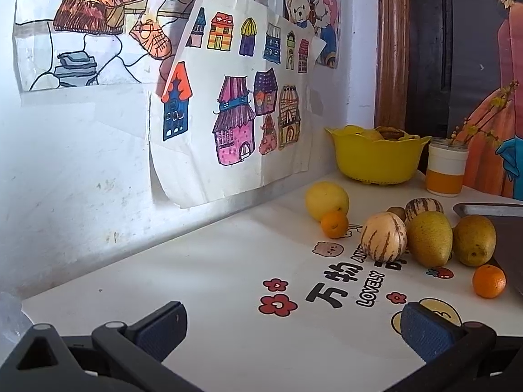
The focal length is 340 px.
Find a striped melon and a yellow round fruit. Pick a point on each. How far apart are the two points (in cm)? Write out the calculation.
Striped melon: pixel (385, 231), depth ≈ 32.5 cm
Yellow round fruit: pixel (325, 196), depth ≈ 41.6 cm
Gap across the image ≈ 6.6 cm
Depth gap = 41.6 − 32.5 = 9.1 cm
Straight-line distance = √(gap across the image² + depth gap²) = √(6.6² + 9.1²) = 11.2 cm
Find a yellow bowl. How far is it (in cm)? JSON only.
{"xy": [367, 158], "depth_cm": 59.5}
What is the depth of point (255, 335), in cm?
22.7
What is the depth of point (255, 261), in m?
0.327
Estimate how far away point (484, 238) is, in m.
0.314
